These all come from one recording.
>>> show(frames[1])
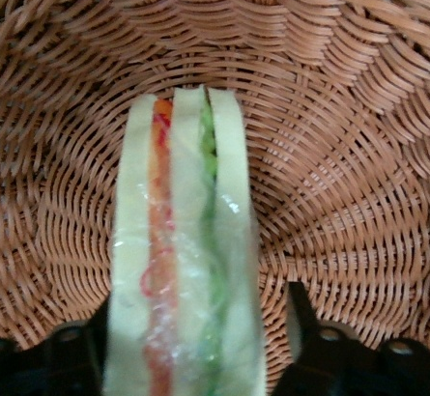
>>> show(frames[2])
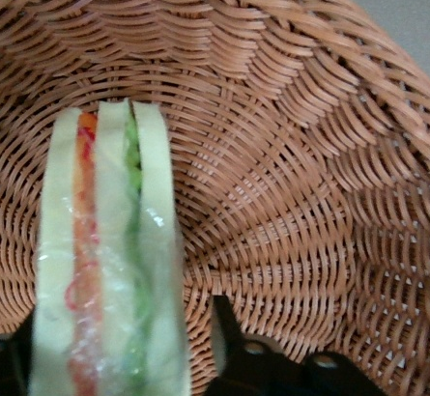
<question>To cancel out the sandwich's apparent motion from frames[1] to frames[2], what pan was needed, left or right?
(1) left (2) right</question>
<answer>1</answer>
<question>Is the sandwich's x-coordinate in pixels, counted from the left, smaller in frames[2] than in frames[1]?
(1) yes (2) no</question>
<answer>1</answer>
